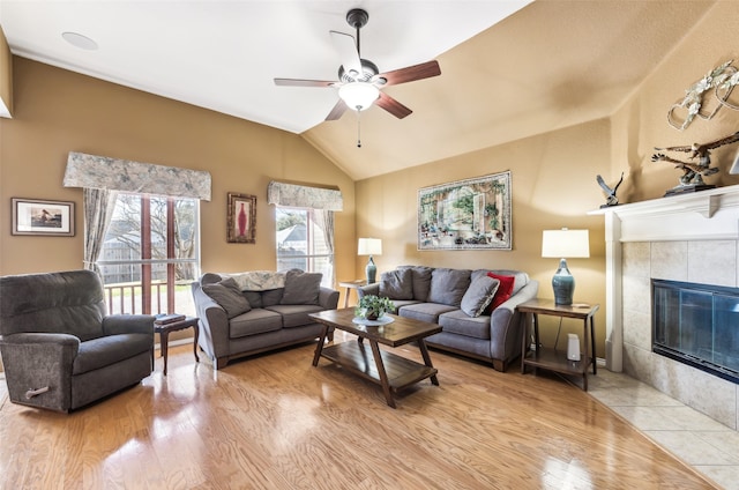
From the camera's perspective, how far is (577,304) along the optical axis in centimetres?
314

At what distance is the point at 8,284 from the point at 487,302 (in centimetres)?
416

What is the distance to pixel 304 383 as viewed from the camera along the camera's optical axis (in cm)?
288

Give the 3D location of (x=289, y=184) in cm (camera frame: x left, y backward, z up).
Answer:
(129, -511, 97)

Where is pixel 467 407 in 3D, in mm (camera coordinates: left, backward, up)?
(-747, -2436, -1241)

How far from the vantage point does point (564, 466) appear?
1783mm

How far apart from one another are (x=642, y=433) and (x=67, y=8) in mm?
5193

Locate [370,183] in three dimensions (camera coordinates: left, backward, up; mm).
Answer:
(-11, -5820, 1130)

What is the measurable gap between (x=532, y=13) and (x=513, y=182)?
182 centimetres

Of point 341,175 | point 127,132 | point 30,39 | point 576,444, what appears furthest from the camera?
point 341,175

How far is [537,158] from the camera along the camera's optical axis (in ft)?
12.2

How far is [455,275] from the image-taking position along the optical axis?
4.09m

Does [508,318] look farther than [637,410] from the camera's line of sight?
Yes

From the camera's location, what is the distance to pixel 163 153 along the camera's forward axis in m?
3.99

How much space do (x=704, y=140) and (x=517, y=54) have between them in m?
1.58

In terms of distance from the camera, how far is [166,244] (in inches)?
162

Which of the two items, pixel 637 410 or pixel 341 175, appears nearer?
pixel 637 410

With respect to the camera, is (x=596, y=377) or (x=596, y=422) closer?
(x=596, y=422)

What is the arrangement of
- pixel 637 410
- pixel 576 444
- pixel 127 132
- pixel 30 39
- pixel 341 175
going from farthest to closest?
pixel 341 175, pixel 127 132, pixel 30 39, pixel 637 410, pixel 576 444

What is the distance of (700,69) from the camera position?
2293 millimetres

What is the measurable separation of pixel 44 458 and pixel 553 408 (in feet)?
11.0

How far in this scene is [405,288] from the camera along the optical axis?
14.5 feet

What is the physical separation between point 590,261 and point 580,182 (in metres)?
0.85
